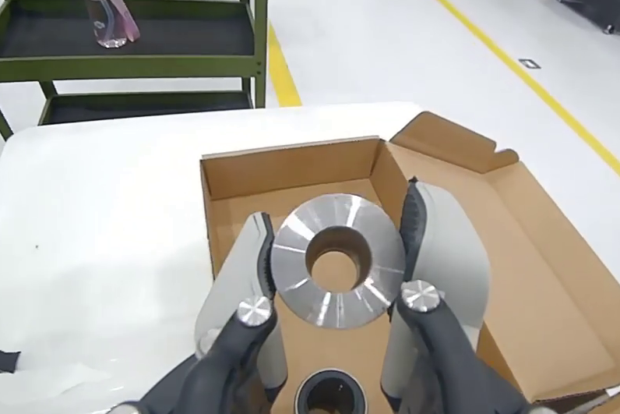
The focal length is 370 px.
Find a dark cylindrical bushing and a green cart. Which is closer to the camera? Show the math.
Dark cylindrical bushing: at (329, 408), depth ≈ 30.0 cm
Green cart: at (119, 69), depth ≈ 83.7 cm
Depths: 30.0 < 83.7
Answer: dark cylindrical bushing
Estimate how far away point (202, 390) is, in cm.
7.0
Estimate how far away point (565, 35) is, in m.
2.444
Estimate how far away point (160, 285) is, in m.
0.366
